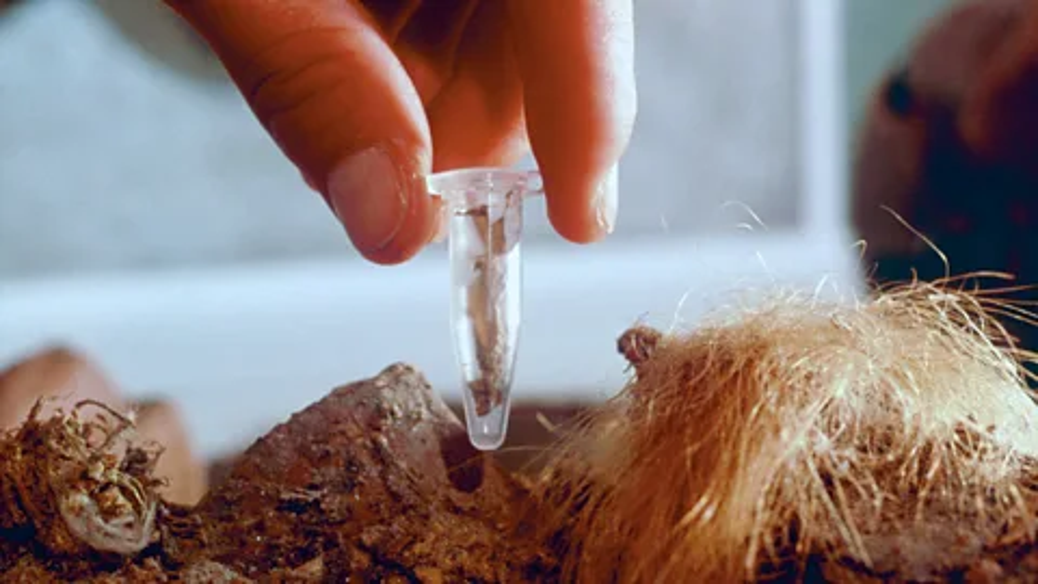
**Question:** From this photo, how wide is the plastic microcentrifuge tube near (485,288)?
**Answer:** Roughly 0.4 inches.

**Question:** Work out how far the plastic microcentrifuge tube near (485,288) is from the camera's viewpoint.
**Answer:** 9.0 inches or so.

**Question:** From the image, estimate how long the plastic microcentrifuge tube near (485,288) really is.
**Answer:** About 1.5 inches.

